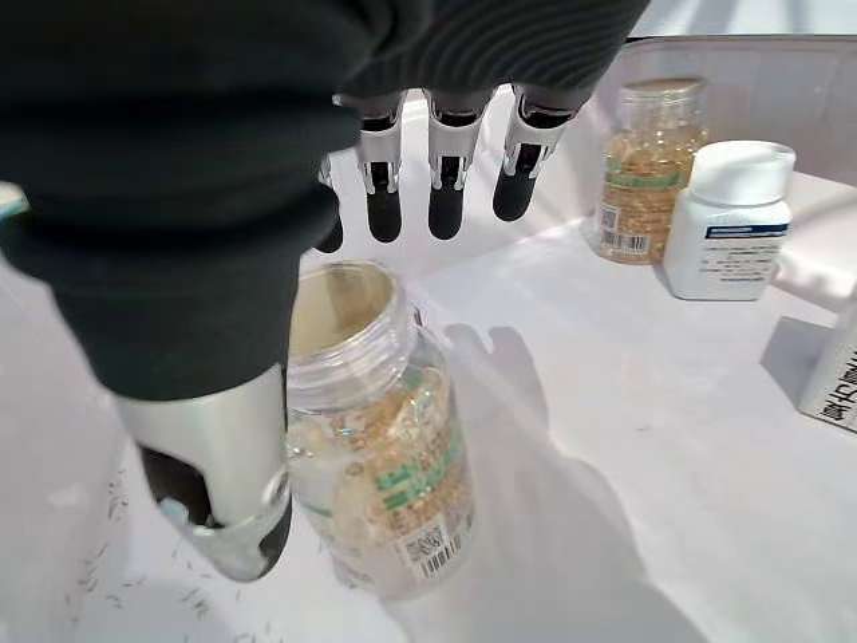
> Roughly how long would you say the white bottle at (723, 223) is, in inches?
At full length, the white bottle at (723, 223) measures close to 2.9 inches.
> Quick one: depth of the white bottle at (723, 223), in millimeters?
The white bottle at (723, 223) appears at a camera distance of 187 millimeters.
